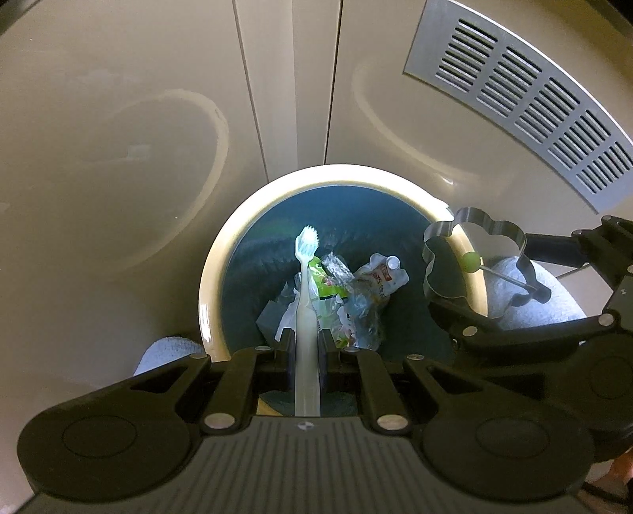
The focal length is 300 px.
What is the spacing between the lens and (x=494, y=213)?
283 millimetres

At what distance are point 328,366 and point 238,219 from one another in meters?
0.204

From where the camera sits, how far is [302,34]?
0.669 ft

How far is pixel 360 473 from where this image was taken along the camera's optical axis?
0.141 ft

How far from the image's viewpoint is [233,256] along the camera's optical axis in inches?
10.63

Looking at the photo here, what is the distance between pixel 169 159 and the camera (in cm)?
17.8

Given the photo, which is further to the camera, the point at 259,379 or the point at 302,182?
the point at 302,182

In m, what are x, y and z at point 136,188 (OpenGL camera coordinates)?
(-0.112, 0.049, -0.164)

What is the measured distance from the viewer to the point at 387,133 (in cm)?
27.8

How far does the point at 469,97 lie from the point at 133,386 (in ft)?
0.897

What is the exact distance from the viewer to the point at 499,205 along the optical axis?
0.268 meters

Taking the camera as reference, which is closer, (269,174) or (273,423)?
(273,423)

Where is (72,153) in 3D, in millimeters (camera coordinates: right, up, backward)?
(-117, 55, -104)

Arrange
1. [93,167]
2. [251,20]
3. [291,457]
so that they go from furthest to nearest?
1. [251,20]
2. [93,167]
3. [291,457]

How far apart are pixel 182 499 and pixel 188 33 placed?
199mm

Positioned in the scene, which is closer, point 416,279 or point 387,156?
point 387,156

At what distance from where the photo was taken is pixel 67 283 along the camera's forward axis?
0.144m

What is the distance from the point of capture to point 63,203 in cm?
11.4

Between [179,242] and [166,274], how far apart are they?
0.034 metres

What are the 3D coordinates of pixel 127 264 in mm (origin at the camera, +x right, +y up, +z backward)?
(-140, -1, -198)

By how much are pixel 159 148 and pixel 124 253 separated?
0.081m

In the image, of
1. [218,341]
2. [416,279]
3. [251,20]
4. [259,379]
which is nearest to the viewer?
[259,379]

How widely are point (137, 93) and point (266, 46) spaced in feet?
0.405
